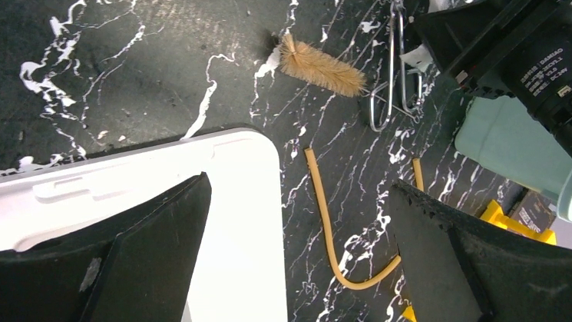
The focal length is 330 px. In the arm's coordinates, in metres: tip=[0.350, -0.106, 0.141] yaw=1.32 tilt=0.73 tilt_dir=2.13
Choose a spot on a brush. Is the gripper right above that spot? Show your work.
Brush: pixel (309, 64)
Going straight down, the gripper lands at: (211, 113)
Gap right in the image ~ 0.068 m
Gap up in the image ~ 0.034 m
Image right, in the arm's axes = (cos(yaw), sin(yaw)) = (cos(1.32), sin(1.32)) = (0.248, 0.969)
Image up, in the arm's axes = (-sin(yaw), cos(yaw)) = (-0.969, 0.248)
Move = gap right * image right + gap up * image up = 0.068 * (0.248, 0.969) + 0.034 * (-0.969, 0.248) = (-0.016, 0.074) m
New position = tip + move = (0.350, -0.106) + (-0.016, 0.074) = (0.334, -0.032) m
Length of the move = sqrt((-0.016)**2 + 0.074**2) = 0.076 m
Lined up (within 0.02 m)? 0.076 >= 0.02, so no
